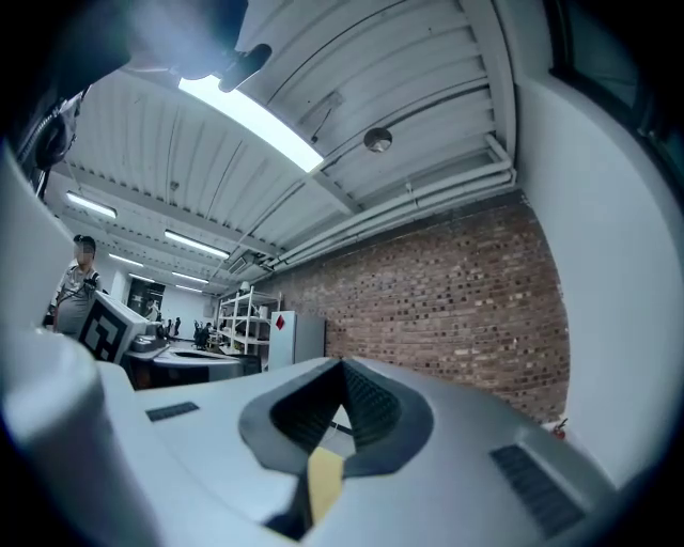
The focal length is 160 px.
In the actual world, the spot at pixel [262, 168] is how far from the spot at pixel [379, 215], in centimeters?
The distance from the spot at pixel [262, 168] to the spot at pixel [379, 215] is 136.6 cm.

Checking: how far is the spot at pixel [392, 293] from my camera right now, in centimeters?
Relative to the camera, the spot at pixel [392, 293] sits at a depth of 170.2 cm.

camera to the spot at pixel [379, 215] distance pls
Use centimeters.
In this image, the depth of the spot at pixel [379, 215] is roughly 168.6 cm.

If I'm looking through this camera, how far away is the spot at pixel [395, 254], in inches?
From the viewpoint of this photo, the spot at pixel [395, 254] is 70.6 in away.

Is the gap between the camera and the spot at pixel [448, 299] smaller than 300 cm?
Yep.

